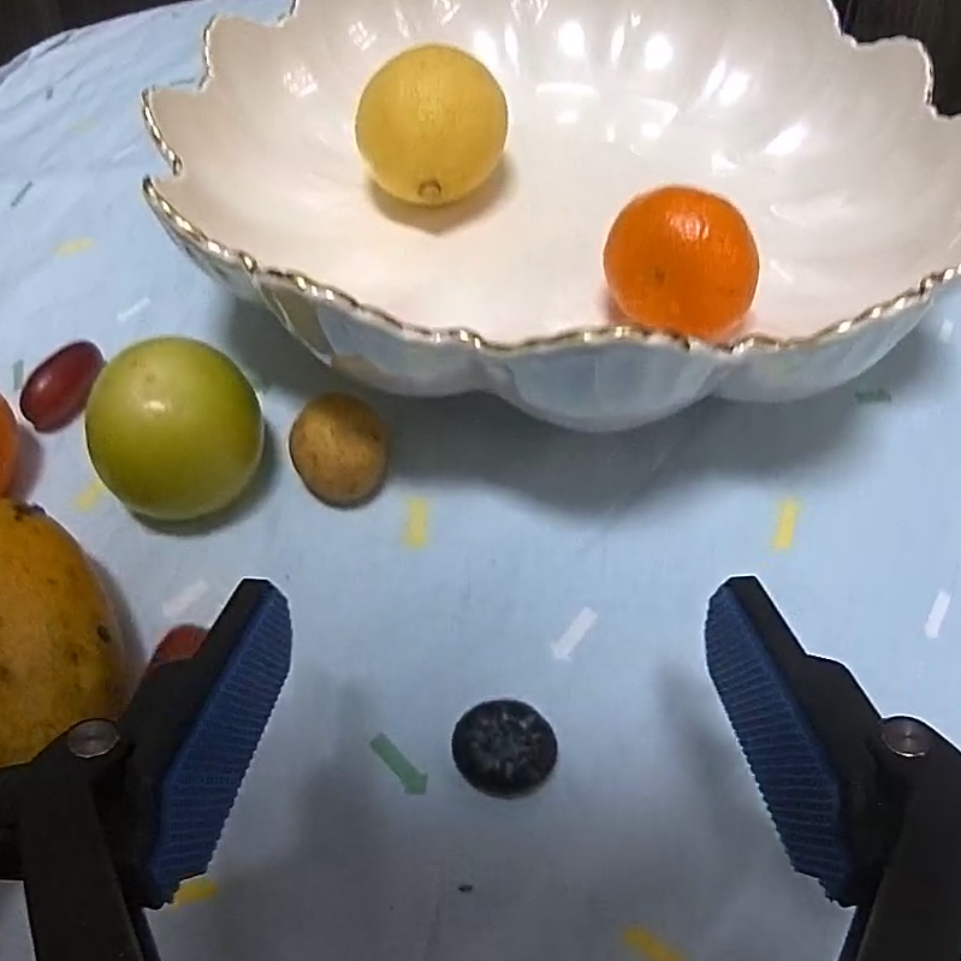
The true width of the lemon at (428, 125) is 0.05 m.
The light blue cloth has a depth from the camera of 0.12 m.
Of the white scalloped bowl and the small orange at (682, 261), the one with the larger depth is the white scalloped bowl.
